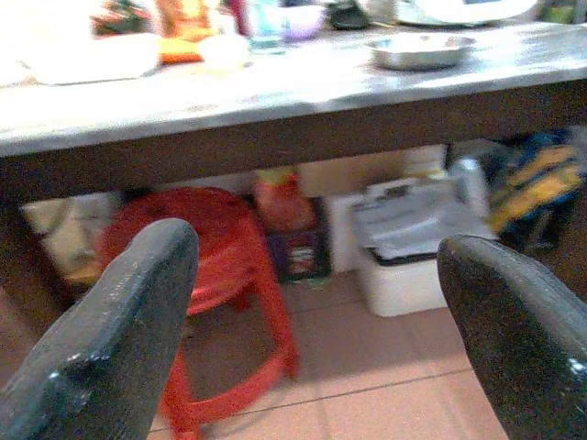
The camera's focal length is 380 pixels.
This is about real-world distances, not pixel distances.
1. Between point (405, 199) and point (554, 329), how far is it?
1.036 m
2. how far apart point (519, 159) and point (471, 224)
0.250 m
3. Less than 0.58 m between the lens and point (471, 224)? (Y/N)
N
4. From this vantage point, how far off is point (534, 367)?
0.065 m
